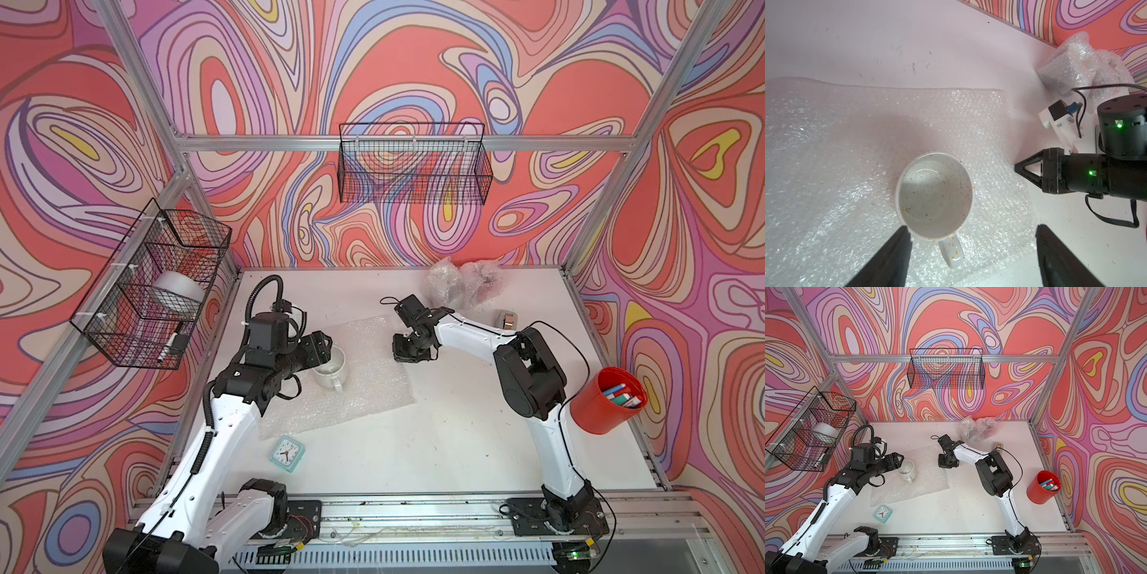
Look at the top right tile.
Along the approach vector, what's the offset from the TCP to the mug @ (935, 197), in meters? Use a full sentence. In the pointing direction, the distance still to close between the jaws and the mug @ (935, 197) is 0.15 m.
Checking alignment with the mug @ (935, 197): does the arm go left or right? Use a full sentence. In the photo, the mug @ (935, 197) is found to the left of the gripper.
